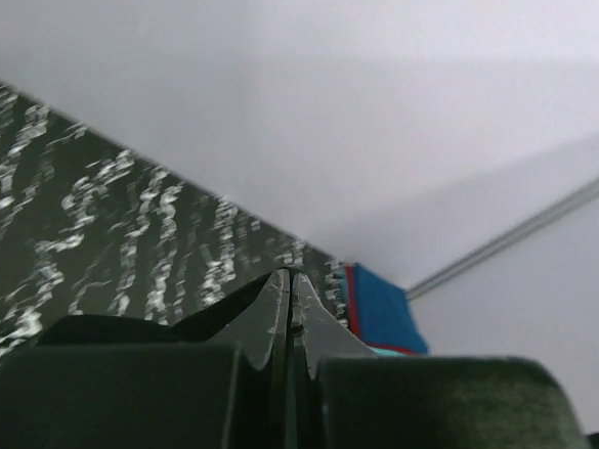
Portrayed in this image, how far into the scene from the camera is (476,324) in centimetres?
102.9

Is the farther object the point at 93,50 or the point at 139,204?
the point at 139,204

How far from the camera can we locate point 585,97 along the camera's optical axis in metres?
0.760

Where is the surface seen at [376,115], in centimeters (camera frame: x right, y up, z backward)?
(14.8, 21.1, -77.2)

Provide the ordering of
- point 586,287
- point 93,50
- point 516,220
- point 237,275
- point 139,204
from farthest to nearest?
point 516,220
point 586,287
point 237,275
point 139,204
point 93,50

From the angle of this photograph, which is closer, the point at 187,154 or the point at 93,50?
the point at 93,50

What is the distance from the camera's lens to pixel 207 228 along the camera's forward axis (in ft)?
2.704

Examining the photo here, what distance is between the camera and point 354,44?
0.668 m

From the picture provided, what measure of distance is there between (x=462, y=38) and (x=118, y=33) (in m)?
0.565

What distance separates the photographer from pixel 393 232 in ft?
3.395

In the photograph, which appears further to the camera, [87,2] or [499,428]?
[87,2]

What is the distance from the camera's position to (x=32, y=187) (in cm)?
61.6

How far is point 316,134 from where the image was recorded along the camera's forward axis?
800 millimetres

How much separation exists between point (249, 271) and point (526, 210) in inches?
27.65

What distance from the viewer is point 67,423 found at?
3.0cm

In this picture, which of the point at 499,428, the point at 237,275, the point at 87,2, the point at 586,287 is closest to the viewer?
the point at 499,428

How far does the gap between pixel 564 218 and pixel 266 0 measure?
84.9 centimetres

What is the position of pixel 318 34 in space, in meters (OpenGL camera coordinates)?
(0.032, 0.311, -0.654)

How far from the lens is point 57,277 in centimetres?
56.6

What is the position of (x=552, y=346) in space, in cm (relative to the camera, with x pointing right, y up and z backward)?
(56.0, -27.0, -87.4)

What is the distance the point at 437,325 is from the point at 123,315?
0.844m

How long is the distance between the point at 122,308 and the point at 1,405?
0.635m

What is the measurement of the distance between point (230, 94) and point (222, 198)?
26.1 cm
